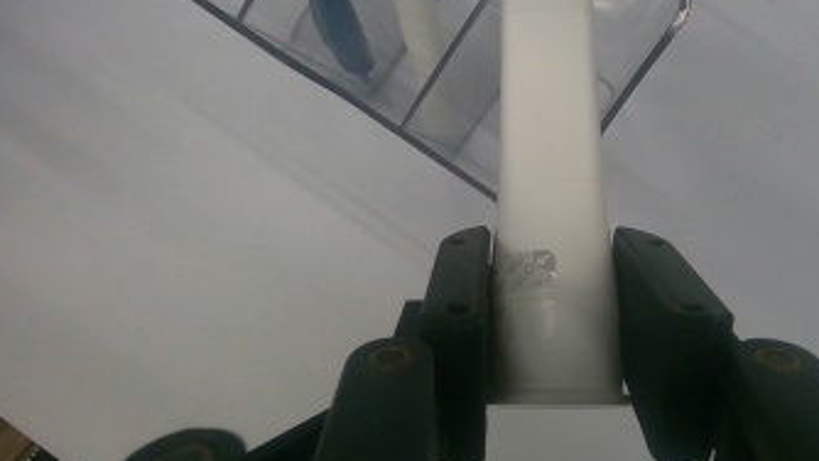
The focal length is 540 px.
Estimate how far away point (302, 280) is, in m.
0.229
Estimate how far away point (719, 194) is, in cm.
21.2
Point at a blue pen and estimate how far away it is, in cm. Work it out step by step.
Location: (334, 18)
Edge pixels: (315, 18), (352, 3)
Apparent size = sqrt((352 - 315)^2 + (18 - 3)^2) = 40 px
True size ≈ 1.3 cm
Distance from the camera = focal length * true size / apparent size = 540 * 1.3 / 40 = 17.6 cm
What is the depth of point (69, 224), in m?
0.236
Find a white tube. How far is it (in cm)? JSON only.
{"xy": [555, 349], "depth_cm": 8.2}
